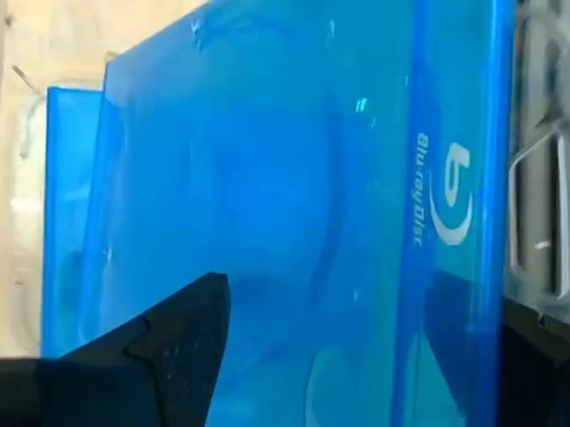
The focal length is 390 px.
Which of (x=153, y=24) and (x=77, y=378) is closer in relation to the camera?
(x=77, y=378)

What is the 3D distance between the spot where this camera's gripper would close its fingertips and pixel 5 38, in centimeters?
19.9

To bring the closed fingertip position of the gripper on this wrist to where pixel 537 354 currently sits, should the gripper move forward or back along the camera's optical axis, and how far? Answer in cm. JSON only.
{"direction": "back", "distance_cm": 4.6}

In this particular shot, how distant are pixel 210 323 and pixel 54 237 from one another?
0.134m

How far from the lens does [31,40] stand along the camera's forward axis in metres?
0.193

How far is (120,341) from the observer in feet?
0.210

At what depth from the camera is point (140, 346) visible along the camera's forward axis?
6.2cm

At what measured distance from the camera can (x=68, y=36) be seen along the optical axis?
0.651 feet

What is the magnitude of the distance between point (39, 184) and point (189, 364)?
16.1 centimetres

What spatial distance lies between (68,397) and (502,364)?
0.070m

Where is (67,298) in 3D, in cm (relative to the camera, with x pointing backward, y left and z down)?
(-18.1, 10.2, 4.0)

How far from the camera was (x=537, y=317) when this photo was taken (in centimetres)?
7.4

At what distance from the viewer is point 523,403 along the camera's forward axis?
0.066 m

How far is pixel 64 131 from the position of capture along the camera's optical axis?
18.6cm

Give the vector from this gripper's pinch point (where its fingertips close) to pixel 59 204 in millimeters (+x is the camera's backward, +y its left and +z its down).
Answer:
(-75, 119, -23)

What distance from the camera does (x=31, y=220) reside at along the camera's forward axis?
18.8 cm

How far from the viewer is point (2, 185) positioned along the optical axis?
0.186 meters

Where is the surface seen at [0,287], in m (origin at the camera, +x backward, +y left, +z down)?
(-0.183, 0.134, 0.035)

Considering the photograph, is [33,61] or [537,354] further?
[33,61]

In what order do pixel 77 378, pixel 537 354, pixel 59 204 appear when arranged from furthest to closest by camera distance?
pixel 59 204
pixel 537 354
pixel 77 378

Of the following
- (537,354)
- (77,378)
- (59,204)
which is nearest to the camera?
(77,378)

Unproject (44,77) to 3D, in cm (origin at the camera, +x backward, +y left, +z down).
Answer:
(-19.4, 12.0, -6.8)

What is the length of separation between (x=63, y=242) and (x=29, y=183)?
35 millimetres

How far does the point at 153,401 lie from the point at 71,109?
0.567 feet

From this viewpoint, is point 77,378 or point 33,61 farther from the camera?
point 33,61
